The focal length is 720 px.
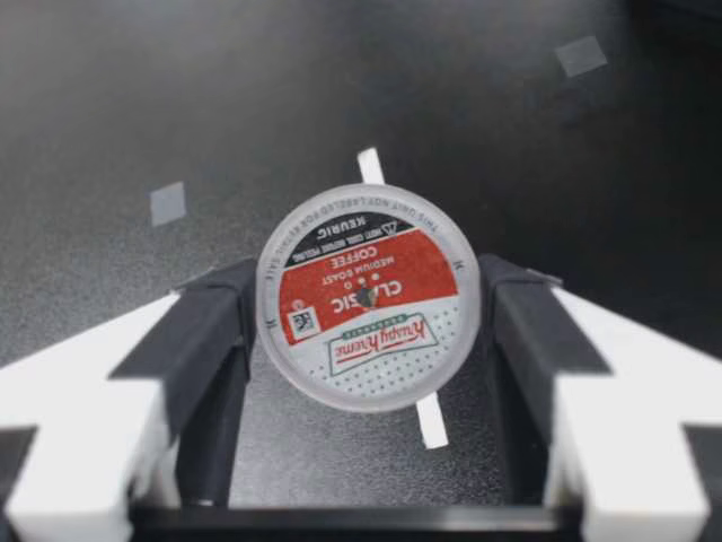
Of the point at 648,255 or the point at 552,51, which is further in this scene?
the point at 552,51

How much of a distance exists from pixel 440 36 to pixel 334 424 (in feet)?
0.657

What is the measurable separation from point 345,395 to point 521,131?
232mm

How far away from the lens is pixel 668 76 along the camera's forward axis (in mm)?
314

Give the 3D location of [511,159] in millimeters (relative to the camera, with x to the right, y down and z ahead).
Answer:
(68, -54, 317)

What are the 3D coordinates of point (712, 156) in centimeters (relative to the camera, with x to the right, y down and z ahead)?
(14.4, -5.1, 29.1)

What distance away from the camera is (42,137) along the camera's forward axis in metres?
0.416

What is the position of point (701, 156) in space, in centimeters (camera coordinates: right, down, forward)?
(14.0, -5.1, 29.2)

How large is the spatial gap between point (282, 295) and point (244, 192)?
9.40 inches

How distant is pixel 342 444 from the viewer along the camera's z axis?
285mm

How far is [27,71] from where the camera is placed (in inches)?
17.57

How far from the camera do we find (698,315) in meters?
0.263

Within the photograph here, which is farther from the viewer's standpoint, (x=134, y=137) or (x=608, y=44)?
(x=134, y=137)

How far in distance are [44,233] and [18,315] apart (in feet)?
0.156

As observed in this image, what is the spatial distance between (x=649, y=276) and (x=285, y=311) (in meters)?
0.198

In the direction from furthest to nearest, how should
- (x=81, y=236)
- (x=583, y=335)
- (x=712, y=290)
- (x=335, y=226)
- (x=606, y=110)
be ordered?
(x=81, y=236) > (x=606, y=110) > (x=712, y=290) > (x=335, y=226) > (x=583, y=335)

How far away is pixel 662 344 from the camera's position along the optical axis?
7.8cm

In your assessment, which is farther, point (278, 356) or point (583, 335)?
point (278, 356)

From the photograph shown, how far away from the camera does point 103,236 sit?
368mm

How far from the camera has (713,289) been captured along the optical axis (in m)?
0.266

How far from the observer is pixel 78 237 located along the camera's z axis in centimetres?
37.3

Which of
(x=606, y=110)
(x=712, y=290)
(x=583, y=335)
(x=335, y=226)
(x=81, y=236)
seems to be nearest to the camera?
(x=583, y=335)

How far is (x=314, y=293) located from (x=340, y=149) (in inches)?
9.26
